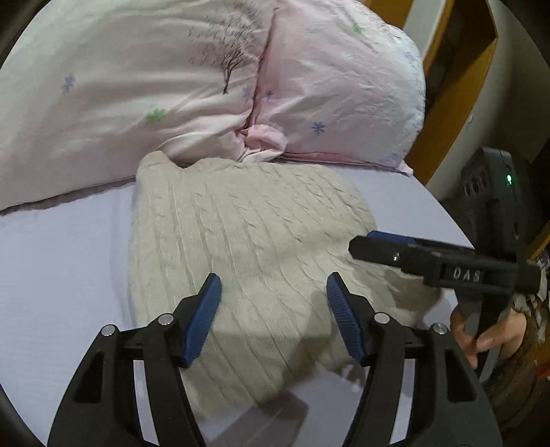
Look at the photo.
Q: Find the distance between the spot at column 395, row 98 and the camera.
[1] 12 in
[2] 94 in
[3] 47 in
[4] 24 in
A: 1
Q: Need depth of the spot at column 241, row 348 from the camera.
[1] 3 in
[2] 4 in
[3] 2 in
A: 2
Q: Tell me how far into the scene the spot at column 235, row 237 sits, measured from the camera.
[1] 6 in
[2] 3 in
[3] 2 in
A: 1
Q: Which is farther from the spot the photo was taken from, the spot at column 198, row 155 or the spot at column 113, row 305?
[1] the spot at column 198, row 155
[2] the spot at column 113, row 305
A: 1
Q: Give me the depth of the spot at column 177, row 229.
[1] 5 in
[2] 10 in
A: 1
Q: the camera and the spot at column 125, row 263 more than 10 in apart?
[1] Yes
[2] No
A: 2
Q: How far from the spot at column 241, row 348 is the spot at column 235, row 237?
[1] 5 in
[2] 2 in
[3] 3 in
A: 3
